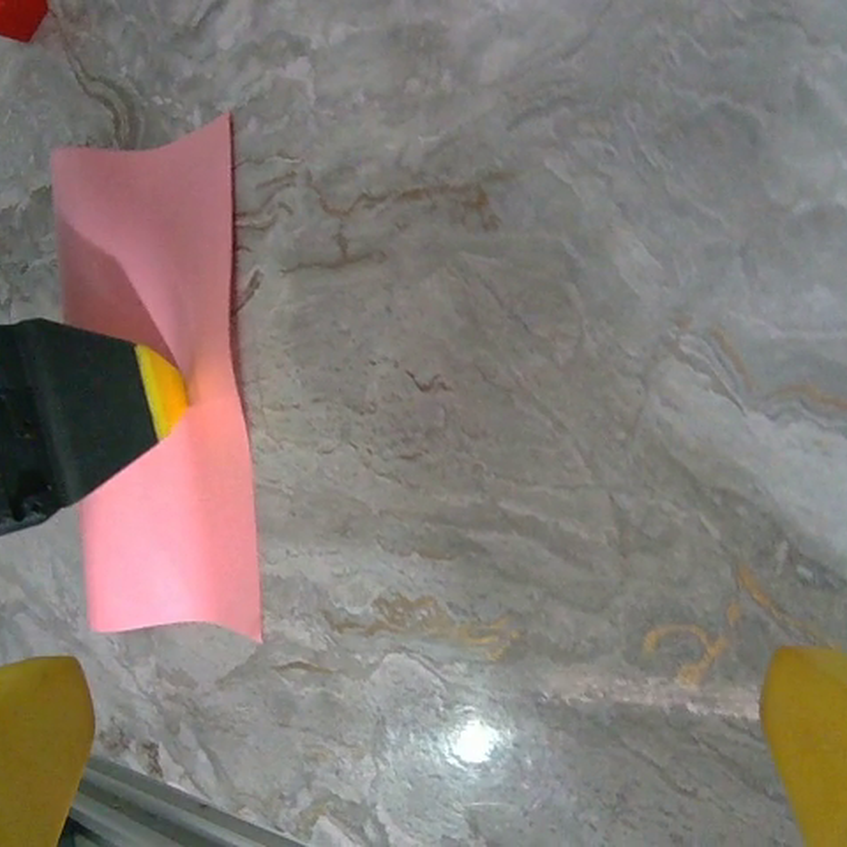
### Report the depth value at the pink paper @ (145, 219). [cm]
Around 28.5 centimetres.

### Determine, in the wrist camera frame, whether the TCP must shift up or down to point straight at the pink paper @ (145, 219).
Up.

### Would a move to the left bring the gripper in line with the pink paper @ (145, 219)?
Yes.

